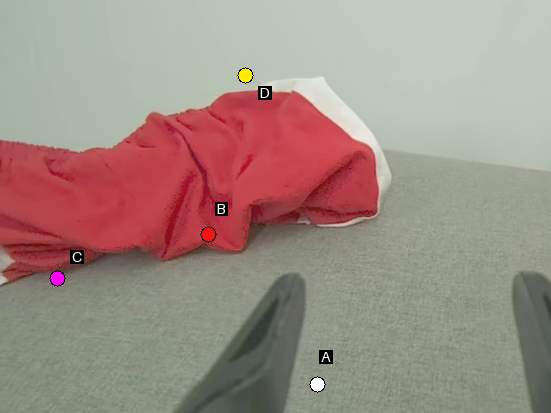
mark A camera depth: 230 millimeters
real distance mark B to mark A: 127 millimeters
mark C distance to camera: 330 millimeters
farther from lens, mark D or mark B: Mark D
